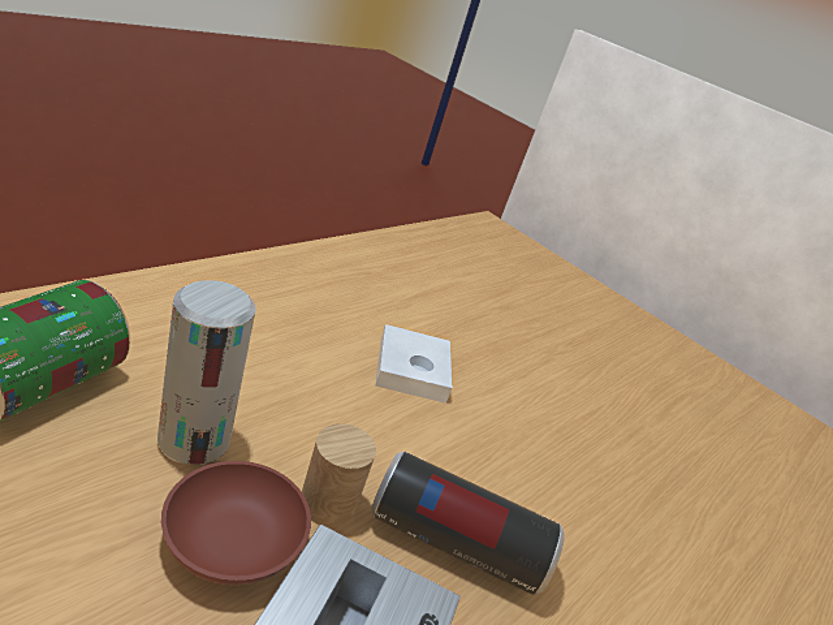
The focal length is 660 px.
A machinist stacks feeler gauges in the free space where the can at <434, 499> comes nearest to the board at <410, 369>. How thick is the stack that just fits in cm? Approximately 12.0 cm
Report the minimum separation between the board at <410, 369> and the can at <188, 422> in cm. Approximately 15.5 cm
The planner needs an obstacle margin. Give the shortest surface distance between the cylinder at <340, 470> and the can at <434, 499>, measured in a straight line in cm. Approximately 1.0 cm
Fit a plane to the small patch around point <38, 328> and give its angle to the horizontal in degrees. Approximately 27 degrees
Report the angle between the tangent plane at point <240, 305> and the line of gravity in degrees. Approximately 89 degrees
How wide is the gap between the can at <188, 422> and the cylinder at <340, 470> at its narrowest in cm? Approximately 6.6 cm
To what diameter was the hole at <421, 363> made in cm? Approximately 2.5 cm
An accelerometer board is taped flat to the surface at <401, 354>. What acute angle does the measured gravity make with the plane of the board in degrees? Approximately 90 degrees
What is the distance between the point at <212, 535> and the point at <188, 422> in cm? Approximately 7.9 cm
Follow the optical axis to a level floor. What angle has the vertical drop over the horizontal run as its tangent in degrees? Approximately 30 degrees
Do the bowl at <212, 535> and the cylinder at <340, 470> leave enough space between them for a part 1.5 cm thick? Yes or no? No
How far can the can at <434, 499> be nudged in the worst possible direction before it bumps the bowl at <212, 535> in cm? Approximately 4.7 cm
